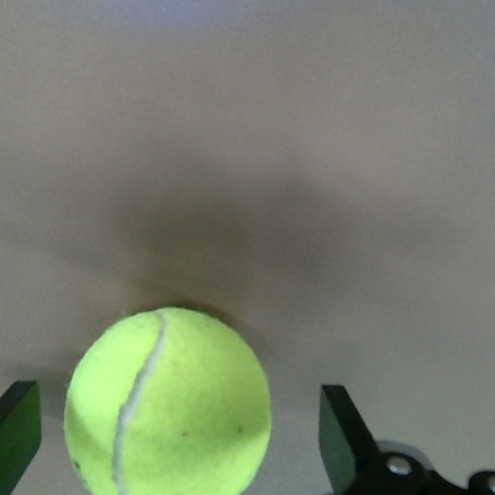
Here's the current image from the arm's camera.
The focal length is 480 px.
Give the pixel coordinates of the tennis ball.
Answer:
(169, 411)
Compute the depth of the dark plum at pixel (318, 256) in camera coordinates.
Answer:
This photo doesn't show any dark plum.
